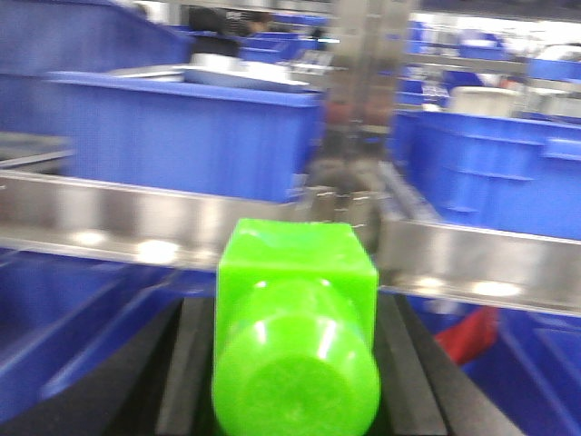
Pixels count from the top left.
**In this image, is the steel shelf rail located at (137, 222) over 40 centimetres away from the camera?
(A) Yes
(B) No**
(A) Yes

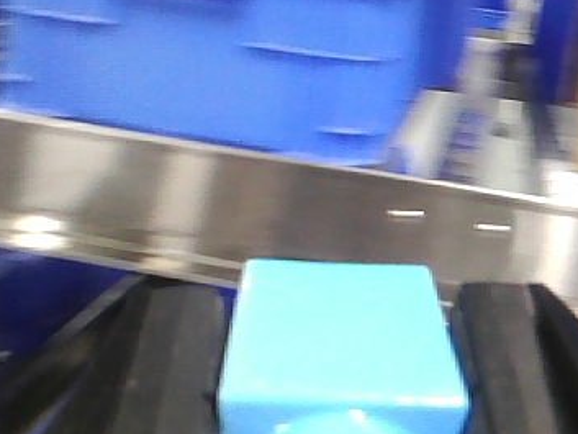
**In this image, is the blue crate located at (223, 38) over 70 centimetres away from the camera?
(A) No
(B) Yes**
(A) No

